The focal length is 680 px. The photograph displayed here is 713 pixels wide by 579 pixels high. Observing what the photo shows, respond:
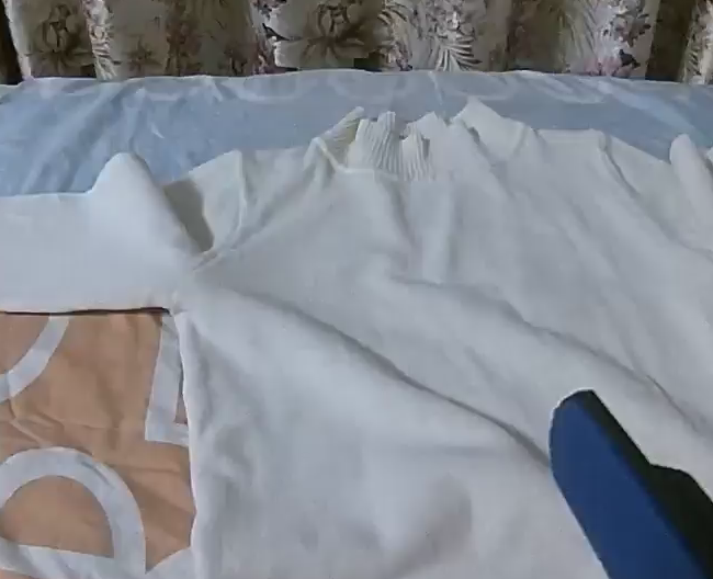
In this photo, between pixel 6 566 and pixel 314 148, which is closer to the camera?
pixel 6 566

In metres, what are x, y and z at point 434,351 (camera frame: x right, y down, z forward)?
(0.047, 0.037, 0.399)

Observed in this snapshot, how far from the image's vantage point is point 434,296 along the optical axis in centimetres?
42.3

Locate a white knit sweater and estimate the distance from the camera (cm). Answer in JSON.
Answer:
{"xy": [442, 356], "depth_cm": 39.6}

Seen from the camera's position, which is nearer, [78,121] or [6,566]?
[6,566]

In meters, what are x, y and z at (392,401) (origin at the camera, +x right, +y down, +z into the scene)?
(0.020, 0.062, 0.370)

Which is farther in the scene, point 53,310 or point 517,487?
point 53,310

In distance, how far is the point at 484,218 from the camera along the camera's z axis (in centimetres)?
47.8

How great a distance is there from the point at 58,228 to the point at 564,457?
1.462ft

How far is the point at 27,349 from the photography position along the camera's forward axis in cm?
39.1

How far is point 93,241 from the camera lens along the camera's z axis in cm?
46.0

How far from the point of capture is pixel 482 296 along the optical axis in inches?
16.67

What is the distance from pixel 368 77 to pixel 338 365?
0.359 meters

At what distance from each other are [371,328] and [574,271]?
0.148m

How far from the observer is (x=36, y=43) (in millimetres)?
779

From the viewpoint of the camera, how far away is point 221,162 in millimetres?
518

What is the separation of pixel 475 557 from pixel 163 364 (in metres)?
0.211

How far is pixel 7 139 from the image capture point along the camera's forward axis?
0.547 m
